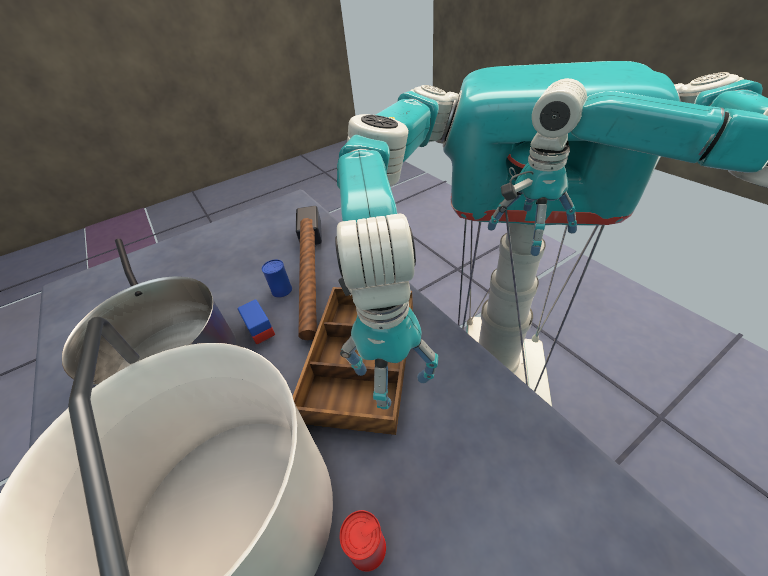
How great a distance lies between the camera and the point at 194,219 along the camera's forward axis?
2928 mm

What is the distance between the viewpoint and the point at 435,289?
2.11 metres

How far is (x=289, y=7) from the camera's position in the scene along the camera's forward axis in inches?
116.94

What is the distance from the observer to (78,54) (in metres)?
2.44

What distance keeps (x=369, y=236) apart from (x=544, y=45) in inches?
151.42

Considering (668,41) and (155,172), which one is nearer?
(668,41)

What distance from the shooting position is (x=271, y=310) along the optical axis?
94.7 centimetres

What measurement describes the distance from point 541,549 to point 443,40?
15.825 ft

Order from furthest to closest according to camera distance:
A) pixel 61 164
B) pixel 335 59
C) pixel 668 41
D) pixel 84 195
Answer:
pixel 335 59 > pixel 84 195 > pixel 61 164 > pixel 668 41

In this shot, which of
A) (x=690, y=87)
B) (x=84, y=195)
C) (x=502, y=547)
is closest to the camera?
(x=502, y=547)

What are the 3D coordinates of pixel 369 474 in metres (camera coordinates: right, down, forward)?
(-0.026, 0.328, 0.631)

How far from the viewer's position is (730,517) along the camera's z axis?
3.958ft

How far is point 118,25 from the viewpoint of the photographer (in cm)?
247.4

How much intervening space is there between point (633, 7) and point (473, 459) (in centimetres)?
342.3

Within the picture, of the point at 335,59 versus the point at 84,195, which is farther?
the point at 335,59

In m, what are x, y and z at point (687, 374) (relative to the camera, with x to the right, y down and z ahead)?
(1.346, 0.384, 1.592)

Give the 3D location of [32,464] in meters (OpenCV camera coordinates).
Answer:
(-0.428, 0.215, 0.437)

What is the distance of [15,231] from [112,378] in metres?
3.37

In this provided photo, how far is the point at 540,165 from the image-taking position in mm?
583

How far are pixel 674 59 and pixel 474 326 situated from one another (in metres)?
2.57

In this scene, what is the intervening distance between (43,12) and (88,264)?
160.1 centimetres

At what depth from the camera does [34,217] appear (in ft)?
9.10

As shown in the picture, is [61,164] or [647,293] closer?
[647,293]
